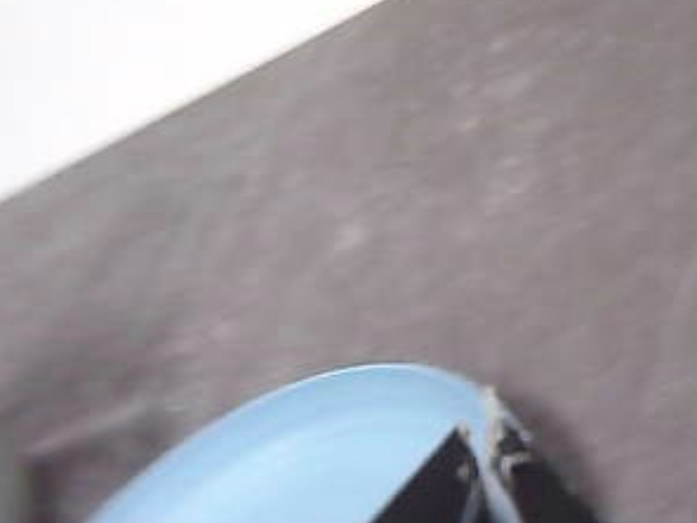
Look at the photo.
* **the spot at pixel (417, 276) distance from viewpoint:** 44 centimeters
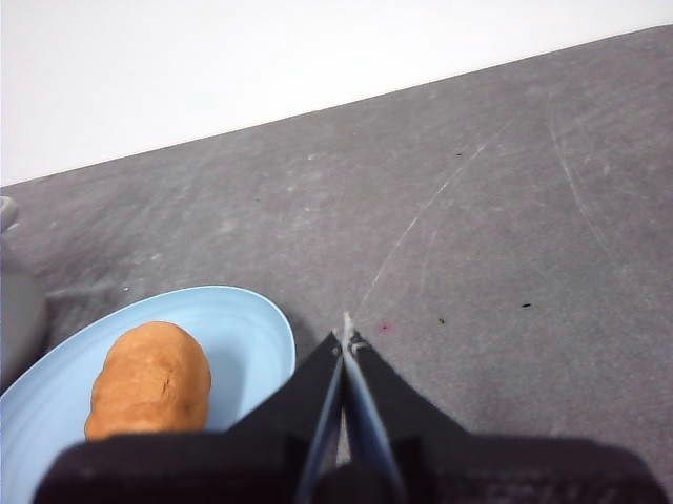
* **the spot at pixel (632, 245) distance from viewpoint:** 32 centimeters
